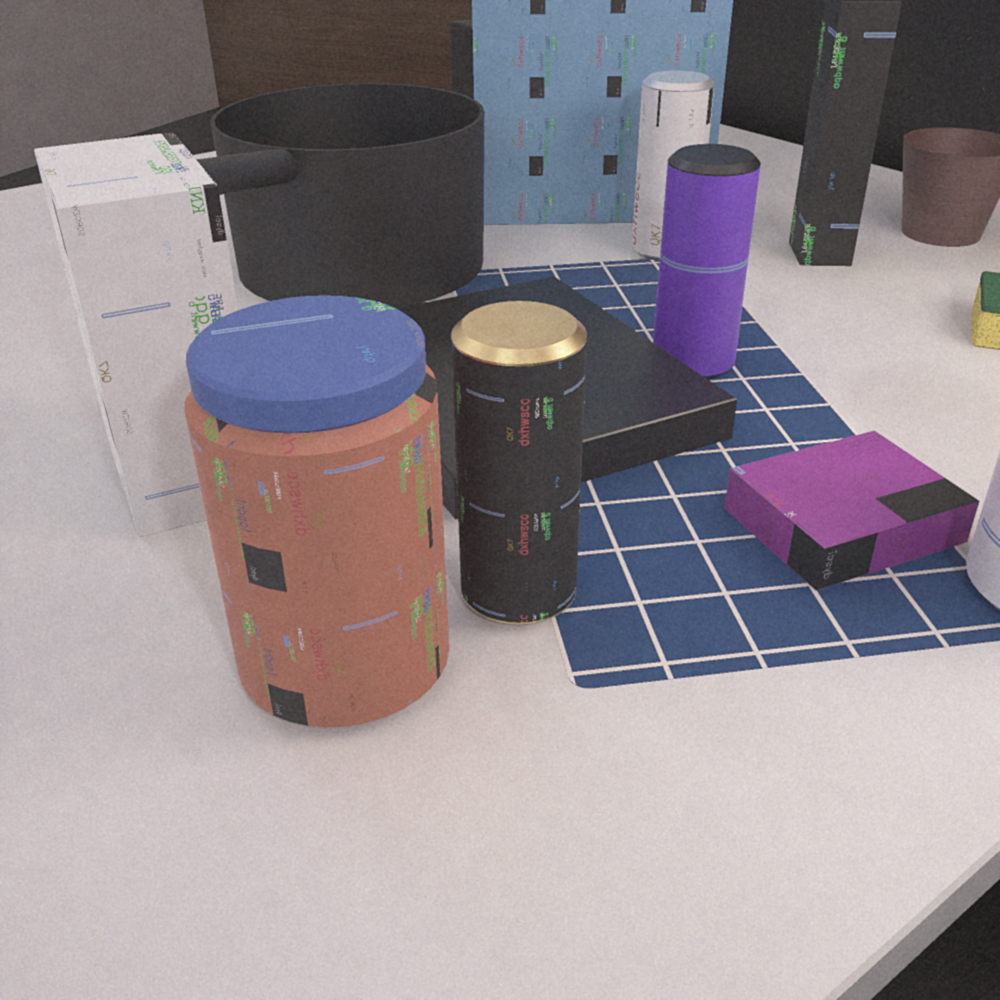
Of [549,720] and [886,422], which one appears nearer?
[549,720]

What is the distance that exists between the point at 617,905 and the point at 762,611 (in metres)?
0.168

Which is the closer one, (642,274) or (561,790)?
(561,790)

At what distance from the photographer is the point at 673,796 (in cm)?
37.7

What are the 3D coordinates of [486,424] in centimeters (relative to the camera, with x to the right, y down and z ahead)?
(-0.5, -2.9, 39.9)

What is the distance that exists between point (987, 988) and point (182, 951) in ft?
3.624

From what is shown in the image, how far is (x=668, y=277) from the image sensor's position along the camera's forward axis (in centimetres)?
62.1

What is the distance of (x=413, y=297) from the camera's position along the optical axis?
750 millimetres

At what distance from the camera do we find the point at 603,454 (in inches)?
21.59

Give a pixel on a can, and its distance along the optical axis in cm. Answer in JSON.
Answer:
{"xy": [661, 134], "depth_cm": 76.5}

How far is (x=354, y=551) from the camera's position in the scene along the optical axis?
1.167 feet

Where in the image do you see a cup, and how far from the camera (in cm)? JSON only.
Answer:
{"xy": [949, 185], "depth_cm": 81.0}

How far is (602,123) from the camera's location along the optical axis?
33.49 inches

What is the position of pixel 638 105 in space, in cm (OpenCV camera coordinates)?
(11.3, -32.3, 84.3)

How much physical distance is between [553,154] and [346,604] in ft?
1.979

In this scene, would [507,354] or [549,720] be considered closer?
[507,354]

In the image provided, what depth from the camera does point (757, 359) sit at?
674 millimetres

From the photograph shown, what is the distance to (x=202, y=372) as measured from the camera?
1.103 feet

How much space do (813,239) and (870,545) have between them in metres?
0.401
